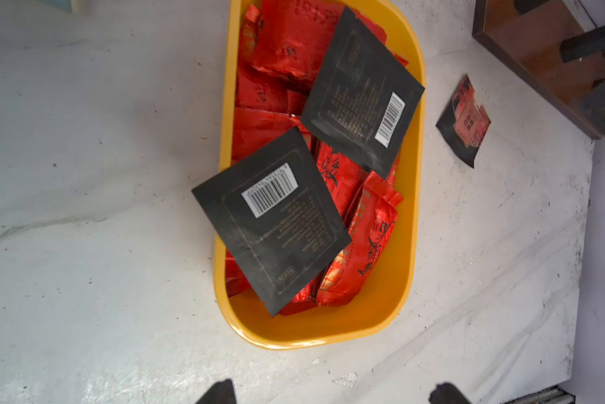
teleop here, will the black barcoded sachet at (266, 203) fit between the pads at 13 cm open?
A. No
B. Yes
B
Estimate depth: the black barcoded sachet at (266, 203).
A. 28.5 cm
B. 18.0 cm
B
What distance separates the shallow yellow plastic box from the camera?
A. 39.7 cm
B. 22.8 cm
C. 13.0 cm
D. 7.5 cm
B
